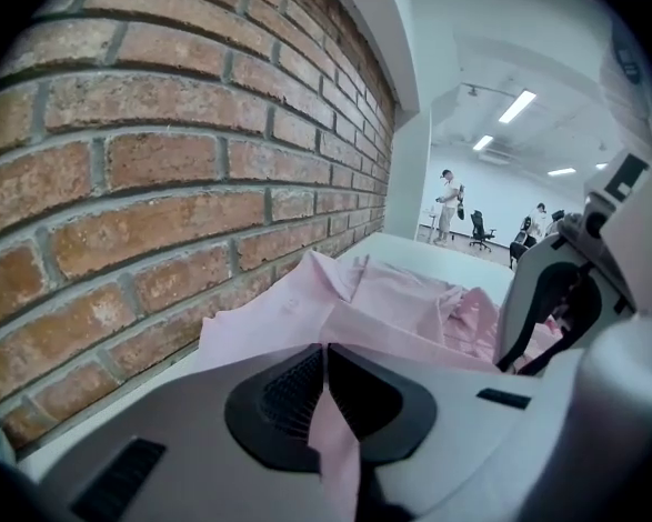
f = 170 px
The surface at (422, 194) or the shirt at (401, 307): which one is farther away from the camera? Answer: Farther: the surface at (422, 194)
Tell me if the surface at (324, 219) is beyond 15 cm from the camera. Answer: yes
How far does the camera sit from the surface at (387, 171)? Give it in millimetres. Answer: I'd estimate 763 mm.
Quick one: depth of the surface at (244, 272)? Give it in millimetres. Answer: Maybe 212 mm.
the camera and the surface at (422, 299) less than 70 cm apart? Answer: yes
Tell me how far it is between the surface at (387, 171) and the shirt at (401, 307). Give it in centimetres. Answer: Estimated: 74.2 cm.
